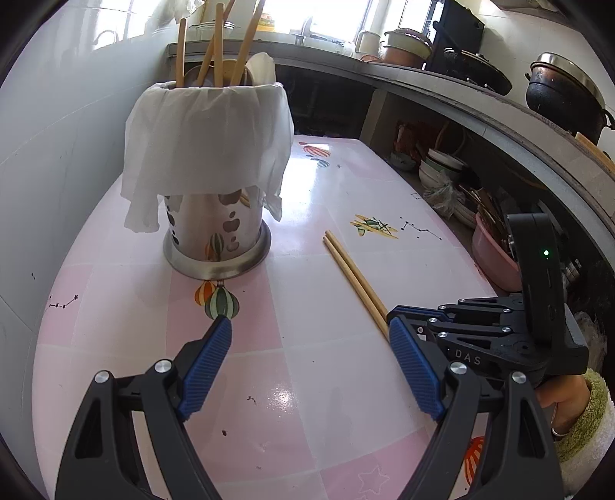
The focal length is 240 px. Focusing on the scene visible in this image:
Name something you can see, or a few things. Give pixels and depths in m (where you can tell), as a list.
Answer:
- steel utensil holder [215, 231]: 0.184 m
- tiled wall [58, 154]
- green sleeve [589, 420]
- pink basin [496, 262]: 0.454 m

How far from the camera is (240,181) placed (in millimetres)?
141

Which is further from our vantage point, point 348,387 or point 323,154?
point 323,154

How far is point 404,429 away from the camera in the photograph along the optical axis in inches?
5.59

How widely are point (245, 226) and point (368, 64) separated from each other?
1.094 metres

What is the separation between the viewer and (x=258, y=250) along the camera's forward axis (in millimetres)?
237

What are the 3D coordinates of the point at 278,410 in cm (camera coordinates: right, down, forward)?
(-2.1, 10.7, 14.3)

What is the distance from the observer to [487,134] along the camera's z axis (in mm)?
377

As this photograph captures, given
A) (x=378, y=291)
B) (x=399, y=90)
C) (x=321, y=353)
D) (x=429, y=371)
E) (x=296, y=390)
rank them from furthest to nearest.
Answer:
(x=399, y=90)
(x=378, y=291)
(x=321, y=353)
(x=296, y=390)
(x=429, y=371)

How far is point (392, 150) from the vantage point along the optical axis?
96.1 centimetres

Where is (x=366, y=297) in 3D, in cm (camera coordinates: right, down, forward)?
(5.8, 3.8, 22.7)

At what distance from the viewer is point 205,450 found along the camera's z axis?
108mm

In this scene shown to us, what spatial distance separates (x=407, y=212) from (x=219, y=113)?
1.140 feet

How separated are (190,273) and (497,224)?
763 mm

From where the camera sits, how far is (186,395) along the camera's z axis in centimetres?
6.3

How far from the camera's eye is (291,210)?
30.9cm

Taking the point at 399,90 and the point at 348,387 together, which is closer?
the point at 348,387

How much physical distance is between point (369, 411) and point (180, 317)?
17.2cm
